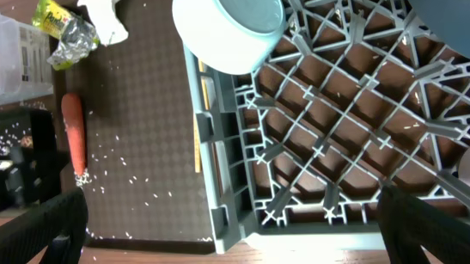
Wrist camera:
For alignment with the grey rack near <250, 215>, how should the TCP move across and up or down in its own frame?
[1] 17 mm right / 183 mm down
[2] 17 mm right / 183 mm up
[1]
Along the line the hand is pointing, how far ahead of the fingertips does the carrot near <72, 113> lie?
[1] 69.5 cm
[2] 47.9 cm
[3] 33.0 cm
[3]
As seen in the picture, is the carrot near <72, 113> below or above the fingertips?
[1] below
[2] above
[2]
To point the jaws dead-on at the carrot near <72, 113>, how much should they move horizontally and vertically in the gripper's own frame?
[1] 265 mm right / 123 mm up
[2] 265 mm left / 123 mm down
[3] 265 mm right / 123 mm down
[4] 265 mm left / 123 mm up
[2]
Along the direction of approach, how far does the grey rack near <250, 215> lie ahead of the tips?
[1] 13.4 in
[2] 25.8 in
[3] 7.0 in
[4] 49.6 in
[3]
